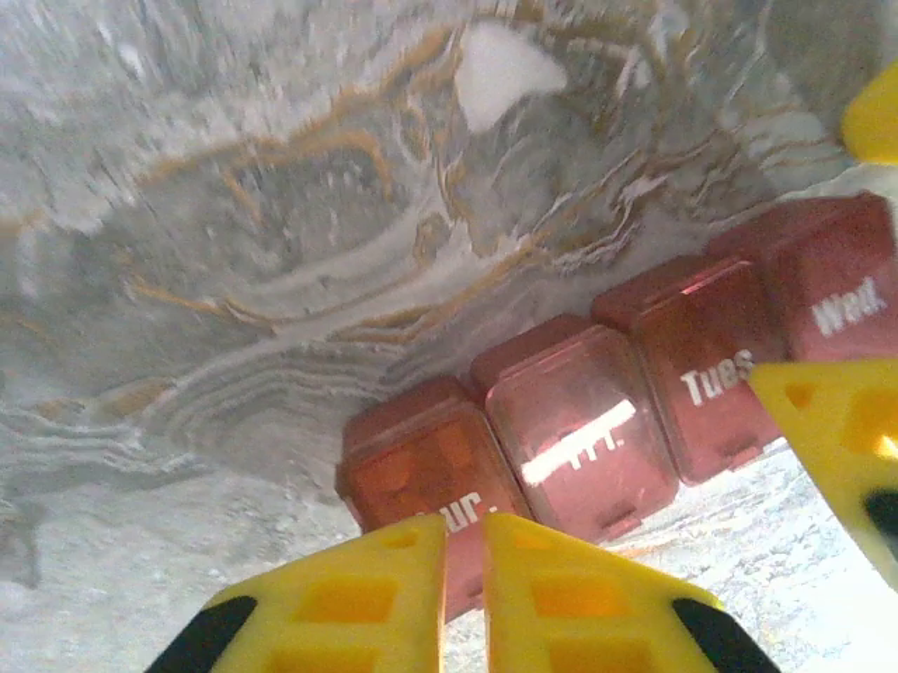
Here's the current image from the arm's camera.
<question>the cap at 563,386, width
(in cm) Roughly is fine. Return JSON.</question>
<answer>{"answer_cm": 3}</answer>
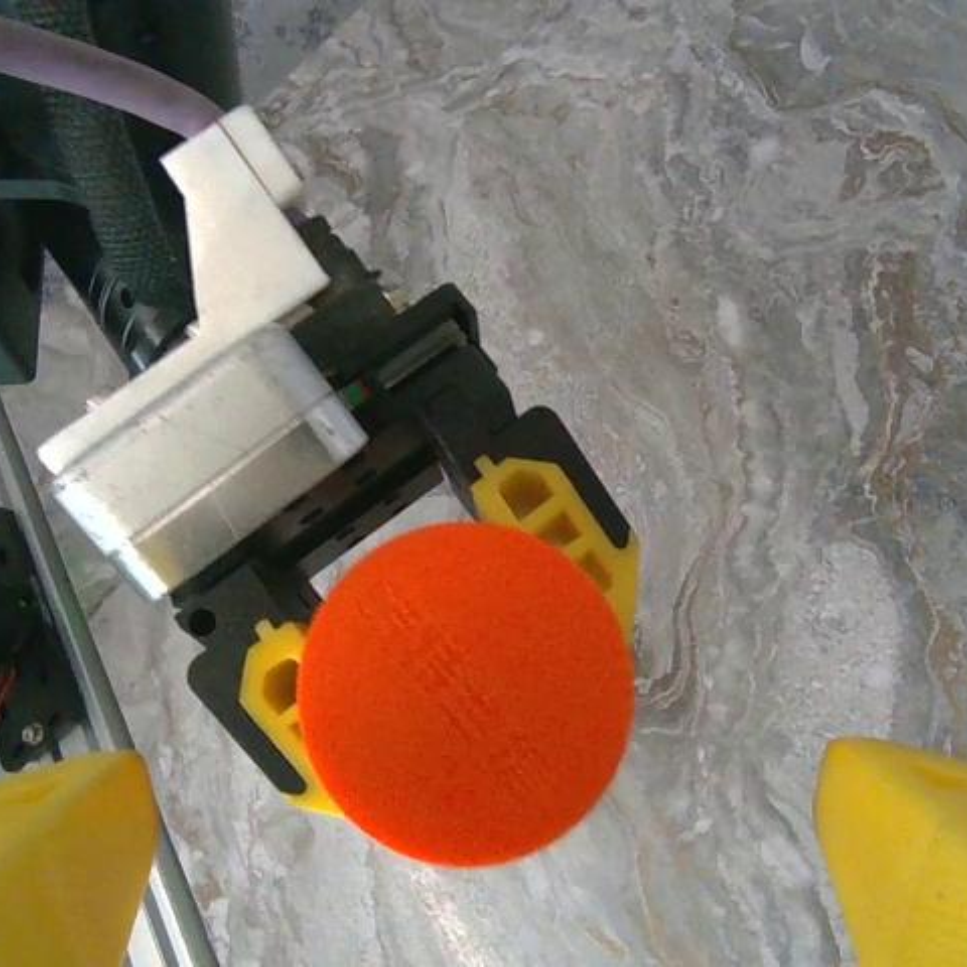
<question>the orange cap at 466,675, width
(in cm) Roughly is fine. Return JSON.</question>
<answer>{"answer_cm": 5}</answer>
